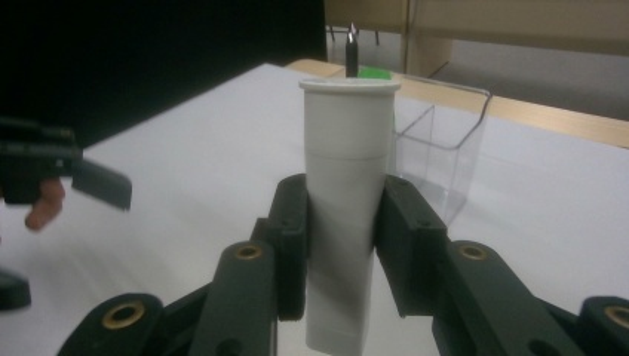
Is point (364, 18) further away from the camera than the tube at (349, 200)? Yes
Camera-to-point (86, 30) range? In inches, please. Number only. 27.9
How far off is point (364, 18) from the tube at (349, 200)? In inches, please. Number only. 75.2
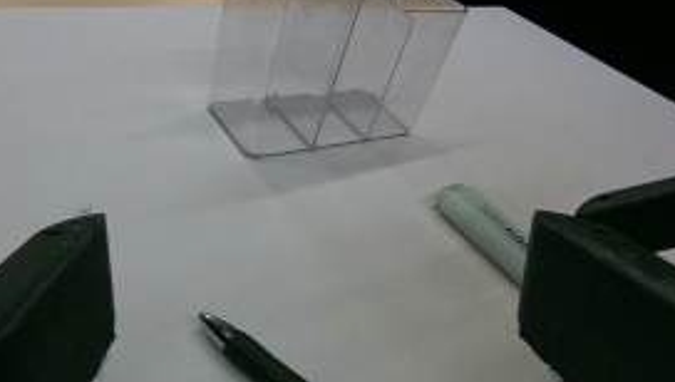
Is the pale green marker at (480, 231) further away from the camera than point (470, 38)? No
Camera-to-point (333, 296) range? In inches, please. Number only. 9.2
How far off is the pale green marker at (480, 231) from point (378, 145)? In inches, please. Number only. 3.6
